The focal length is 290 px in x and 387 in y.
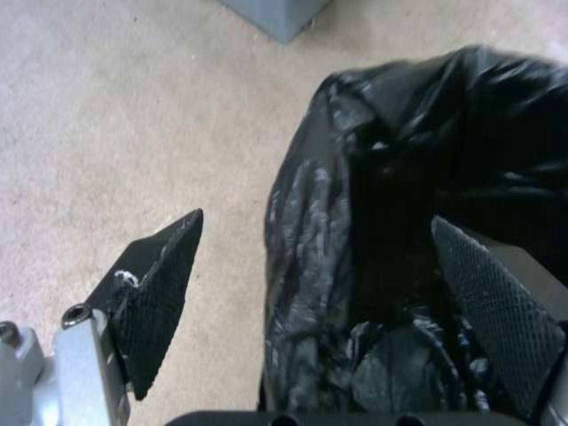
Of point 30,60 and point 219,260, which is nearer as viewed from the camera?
point 219,260

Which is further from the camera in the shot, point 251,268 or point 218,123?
point 218,123

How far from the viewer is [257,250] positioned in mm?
400

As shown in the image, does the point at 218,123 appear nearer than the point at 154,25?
Yes

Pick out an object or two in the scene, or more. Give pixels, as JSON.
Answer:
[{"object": "black bag", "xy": [378, 238]}]

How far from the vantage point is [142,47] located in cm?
55.0

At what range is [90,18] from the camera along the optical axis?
22.74 inches

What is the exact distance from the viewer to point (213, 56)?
1.794 feet

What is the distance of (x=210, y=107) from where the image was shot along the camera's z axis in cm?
49.9

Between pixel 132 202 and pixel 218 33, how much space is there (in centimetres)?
31.1

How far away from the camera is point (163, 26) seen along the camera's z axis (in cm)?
57.4

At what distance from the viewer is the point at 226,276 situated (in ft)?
1.263

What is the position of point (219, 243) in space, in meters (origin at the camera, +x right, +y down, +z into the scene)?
(-0.090, 0.026, 0.402)

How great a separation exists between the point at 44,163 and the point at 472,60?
555 millimetres

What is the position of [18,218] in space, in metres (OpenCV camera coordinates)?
(-0.378, -0.001, 0.406)

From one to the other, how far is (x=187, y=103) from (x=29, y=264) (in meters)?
0.285

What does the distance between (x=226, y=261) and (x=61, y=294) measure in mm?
209

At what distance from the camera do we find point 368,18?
1.968ft
